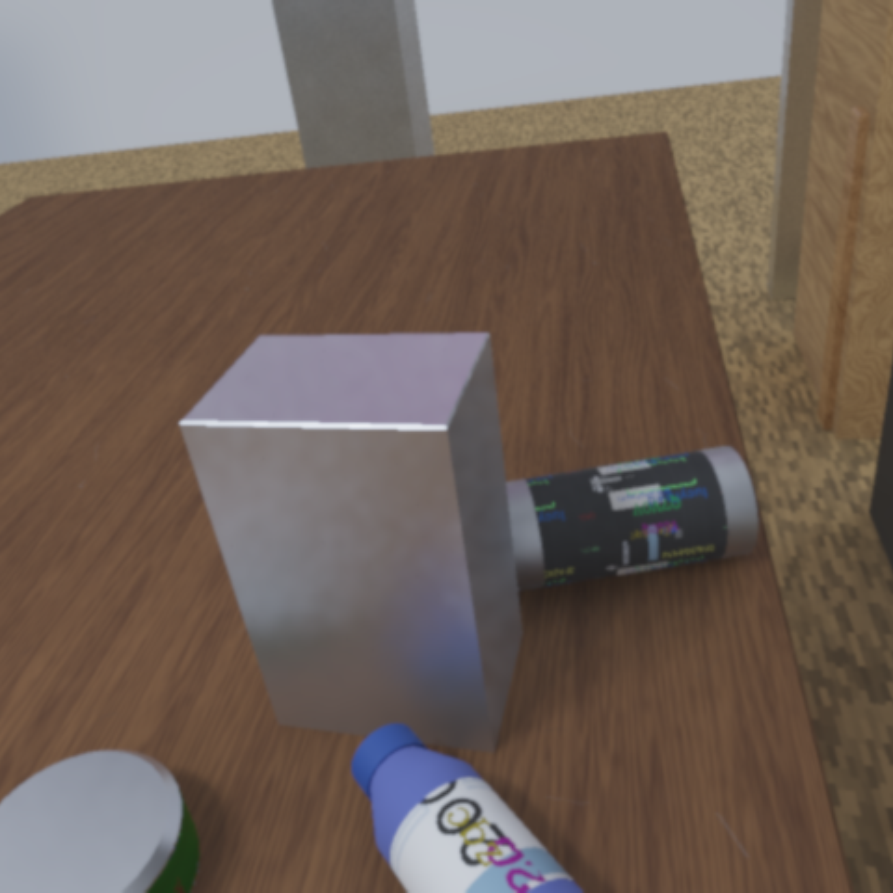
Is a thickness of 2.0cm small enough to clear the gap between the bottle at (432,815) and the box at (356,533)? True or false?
False.

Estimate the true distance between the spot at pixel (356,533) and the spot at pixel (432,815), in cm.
10.4cm.

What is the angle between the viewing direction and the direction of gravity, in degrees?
58 degrees.

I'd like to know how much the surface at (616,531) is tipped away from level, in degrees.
64 degrees.

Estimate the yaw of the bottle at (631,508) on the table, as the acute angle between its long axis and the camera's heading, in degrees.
88 degrees.

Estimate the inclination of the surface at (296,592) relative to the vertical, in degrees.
0 degrees.

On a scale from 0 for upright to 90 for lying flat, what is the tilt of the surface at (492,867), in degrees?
86 degrees.

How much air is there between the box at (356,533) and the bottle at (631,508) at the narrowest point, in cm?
0.7cm.

